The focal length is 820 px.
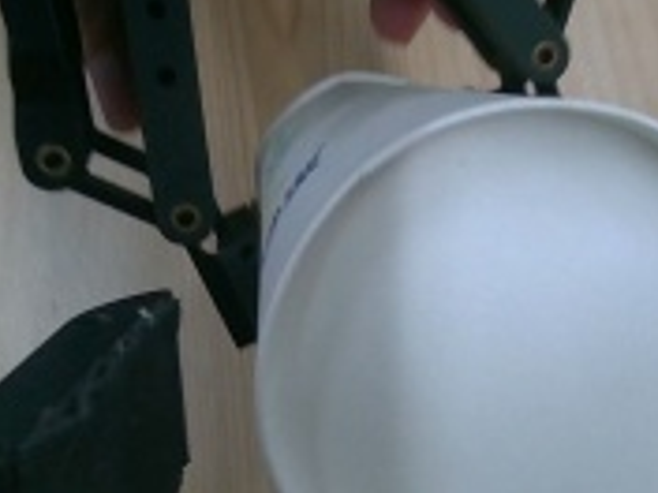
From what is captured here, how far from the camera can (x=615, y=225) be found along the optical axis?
92 millimetres

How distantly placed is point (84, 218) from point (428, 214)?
0.164 metres

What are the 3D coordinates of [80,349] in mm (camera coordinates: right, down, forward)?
(-25, 10, 85)

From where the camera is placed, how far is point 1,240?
235 mm

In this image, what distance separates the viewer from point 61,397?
75 millimetres

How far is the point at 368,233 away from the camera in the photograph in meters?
0.090

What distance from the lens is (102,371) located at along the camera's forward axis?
3.18 inches

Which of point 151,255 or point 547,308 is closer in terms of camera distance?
point 547,308

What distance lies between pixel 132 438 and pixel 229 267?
0.061 m

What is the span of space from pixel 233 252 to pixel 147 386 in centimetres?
5.6

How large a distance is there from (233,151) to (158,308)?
0.476 ft

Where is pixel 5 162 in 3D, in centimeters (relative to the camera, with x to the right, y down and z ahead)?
(-9.0, -2.3, 24.2)

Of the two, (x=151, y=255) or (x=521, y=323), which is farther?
(x=151, y=255)

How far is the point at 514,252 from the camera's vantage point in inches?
3.60

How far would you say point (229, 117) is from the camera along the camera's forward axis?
23.8 centimetres

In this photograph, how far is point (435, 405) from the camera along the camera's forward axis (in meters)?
0.094

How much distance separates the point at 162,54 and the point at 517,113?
6.3 cm

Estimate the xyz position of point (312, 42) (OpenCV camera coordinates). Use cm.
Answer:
(-0.4, -5.9, 24.3)

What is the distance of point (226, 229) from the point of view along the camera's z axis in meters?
0.142

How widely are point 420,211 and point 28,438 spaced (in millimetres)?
45
